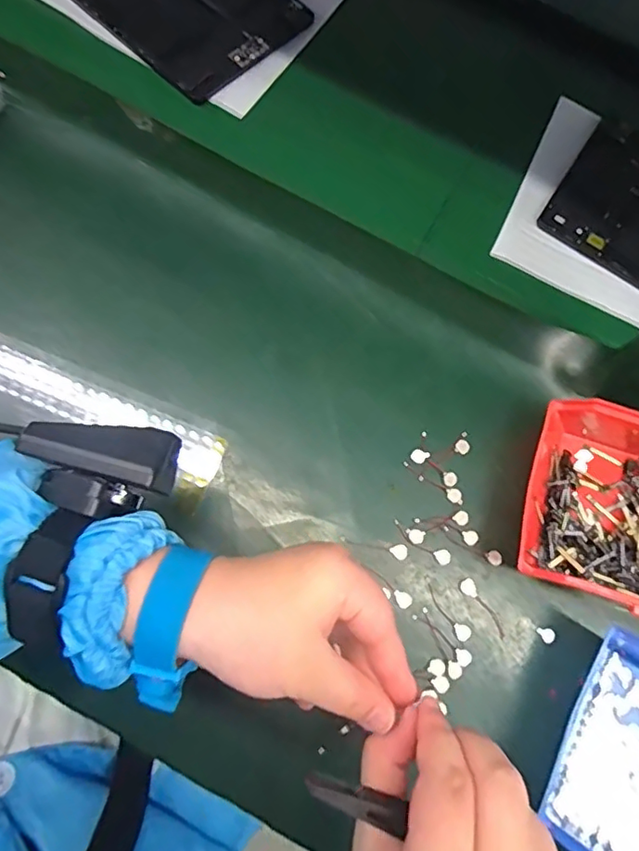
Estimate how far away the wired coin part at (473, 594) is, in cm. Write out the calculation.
Edges: (462, 579), (503, 639)
Physical size ≈ 4.9 cm
Size in the image = sqrt((503 - 462)^2 + (639 - 579)^2) = 73 px
Focal length ≈ 550 px
Distance = focal length * physical size / size in the image = 550 * 4.9 / 73 = 36.9 cm
